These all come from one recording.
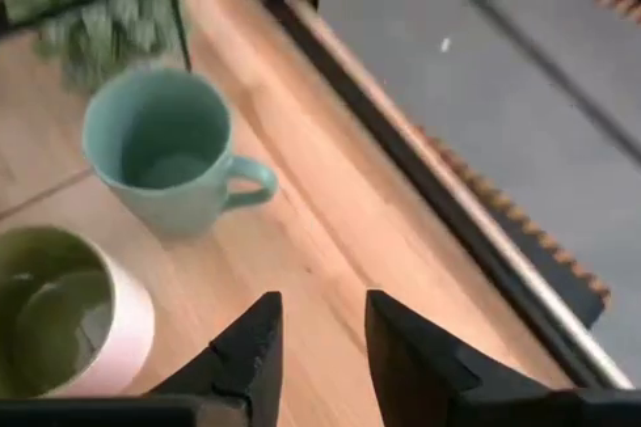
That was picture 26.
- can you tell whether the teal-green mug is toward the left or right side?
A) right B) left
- B
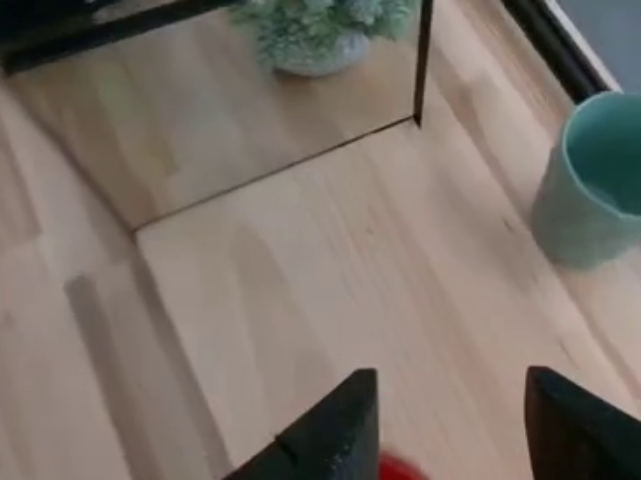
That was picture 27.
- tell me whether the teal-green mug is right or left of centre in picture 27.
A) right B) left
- A
